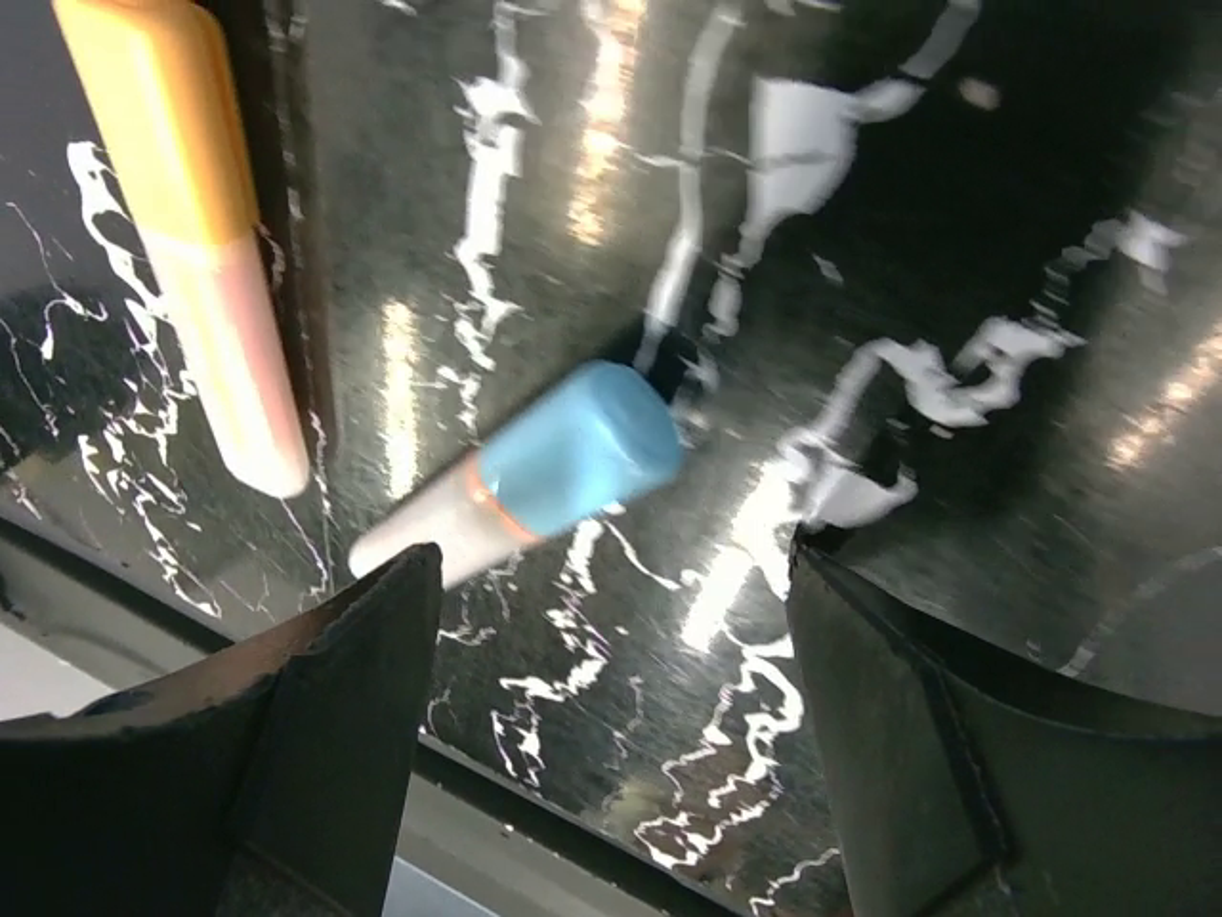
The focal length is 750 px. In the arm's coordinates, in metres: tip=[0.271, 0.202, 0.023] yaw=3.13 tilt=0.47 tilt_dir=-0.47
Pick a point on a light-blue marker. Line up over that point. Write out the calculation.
Light-blue marker: at (537, 469)
Spot straight below the gripper: (641, 513)
Error right in the picture ≈ -0.013 m
Error up in the picture ≈ 0.022 m
Picture right, in the arm's axes = (cos(yaw), sin(yaw)) = (cos(3.13), sin(3.13)) = (-1.000, 0.012)
Picture up, in the arm's axes = (-sin(yaw), cos(yaw)) = (-0.012, -1.000)
Move = error right × picture right + error up × picture up = -0.013 × (-1.000, 0.012) + 0.022 × (-0.012, -1.000) = (0.013, -0.022) m
Goal = tip + move = (0.271, 0.202) + (0.013, -0.022) = (0.284, 0.180) m
Distance to move = √(0.013² + (-0.022)²) = 0.026 m
Lined up before moving (within 0.02 m)? 0.026 ≥ 0.02, so no
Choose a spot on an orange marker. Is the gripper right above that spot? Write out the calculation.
Orange marker: at (193, 230)
Spot straight below the gripper: (641, 513)
Error right in the picture ≈ -0.083 m
Error up in the picture ≈ 0.057 m
Picture right, in the arm's axes = (cos(yaw), sin(yaw)) = (cos(3.13), sin(3.13)) = (-1.000, 0.012)
Picture up, in the arm's axes = (-sin(yaw), cos(yaw)) = (-0.012, -1.000)
Move = error right × picture right + error up × picture up = -0.083 × (-1.000, 0.012) + 0.057 × (-0.012, -1.000) = (0.082, -0.058) m
Goal = tip + move = (0.271, 0.202) + (0.082, -0.058) = (0.353, 0.144) m
Distance to move = √(0.082² + (-0.058)²) = 0.100 m
Lined up (within 0.02 m)? 0.100 ≥ 0.02, so no
